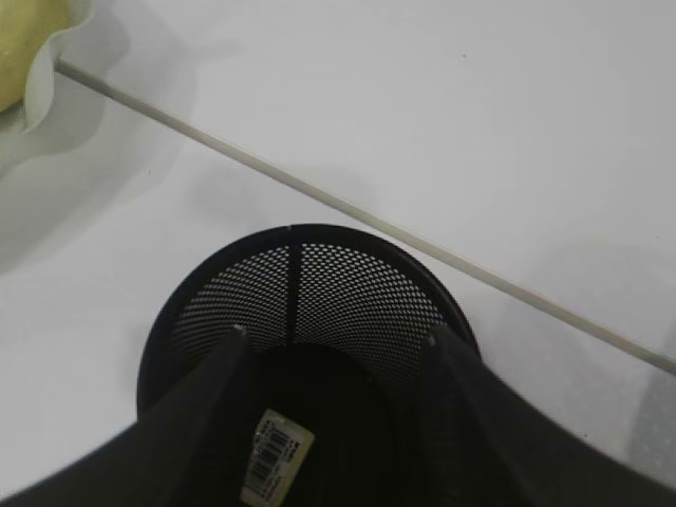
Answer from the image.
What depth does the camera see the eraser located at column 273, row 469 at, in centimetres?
19.4 cm.
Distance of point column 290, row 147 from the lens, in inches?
11.4 in.
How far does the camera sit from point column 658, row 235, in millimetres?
283 mm.
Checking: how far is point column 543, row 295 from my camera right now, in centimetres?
25.8 cm.
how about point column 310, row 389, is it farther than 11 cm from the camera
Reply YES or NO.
YES.
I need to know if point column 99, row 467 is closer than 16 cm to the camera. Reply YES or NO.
YES.
